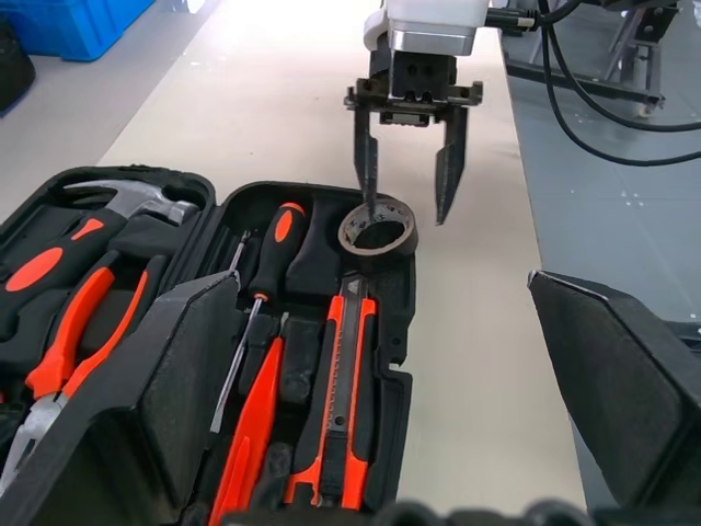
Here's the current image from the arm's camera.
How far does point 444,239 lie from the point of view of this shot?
34 cm
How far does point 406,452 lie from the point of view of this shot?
24 cm
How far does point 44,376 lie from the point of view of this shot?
23 cm
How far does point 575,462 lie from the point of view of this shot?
23 cm
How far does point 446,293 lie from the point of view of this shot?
30 cm
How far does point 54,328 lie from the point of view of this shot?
25 cm
